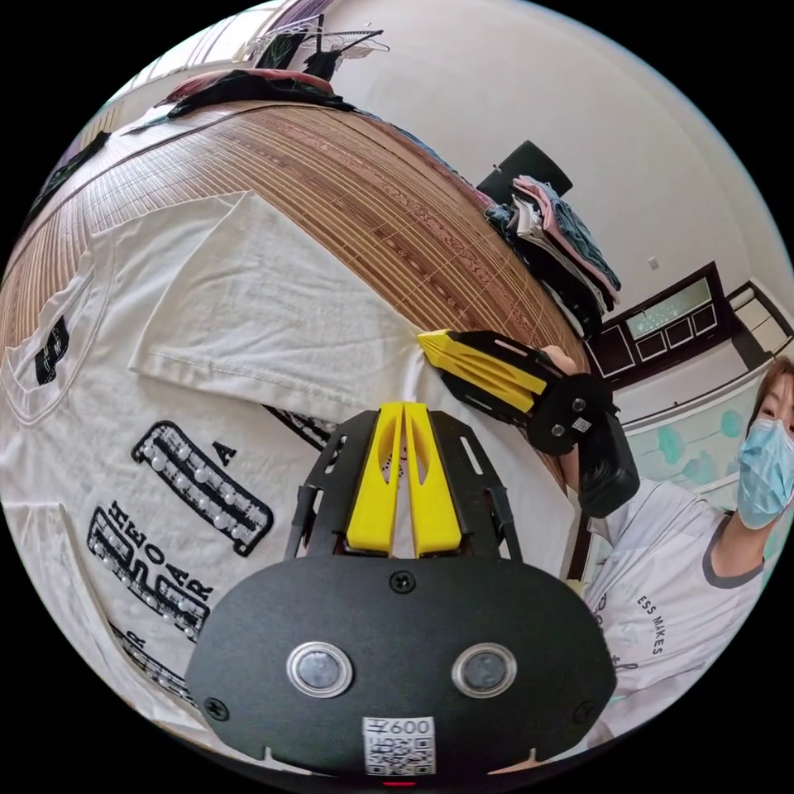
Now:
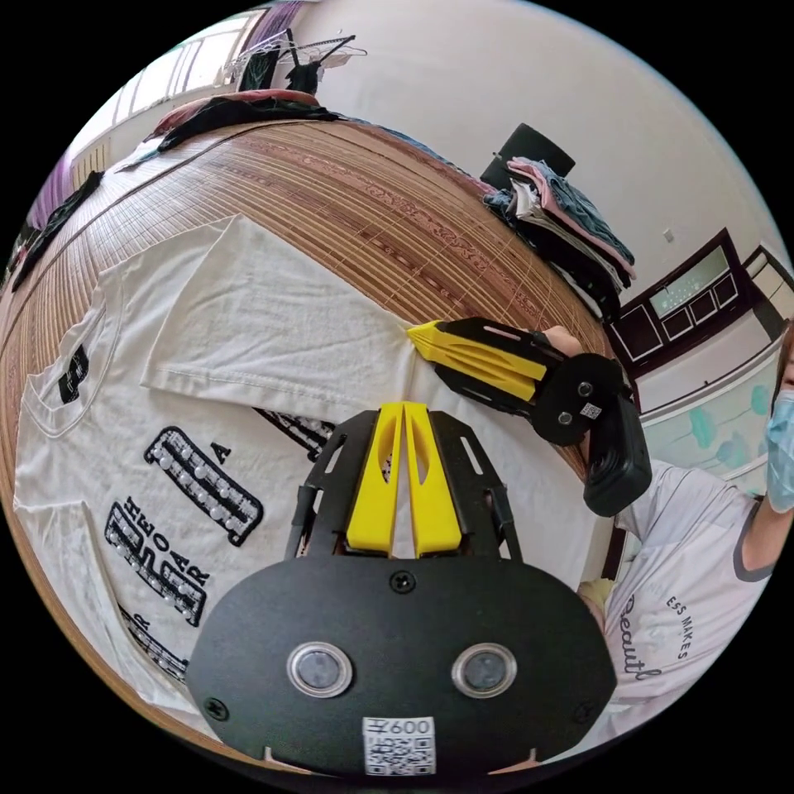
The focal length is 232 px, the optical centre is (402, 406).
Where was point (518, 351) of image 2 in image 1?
[522, 366]
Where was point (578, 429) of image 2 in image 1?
[568, 441]
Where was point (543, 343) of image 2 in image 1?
[546, 361]
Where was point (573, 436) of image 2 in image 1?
[563, 447]
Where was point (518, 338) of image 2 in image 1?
[524, 354]
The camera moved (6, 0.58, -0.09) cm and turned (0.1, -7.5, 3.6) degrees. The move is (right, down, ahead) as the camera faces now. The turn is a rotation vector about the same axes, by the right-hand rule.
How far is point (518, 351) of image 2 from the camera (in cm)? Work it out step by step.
Match in image 1: (522, 366)
Lens distortion: too large to triangulate
Estimated depth ≈ 29.5 cm
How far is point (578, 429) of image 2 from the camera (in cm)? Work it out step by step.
Match in image 1: (568, 441)
Lens distortion: too large to triangulate
Estimated depth ≈ 30.0 cm
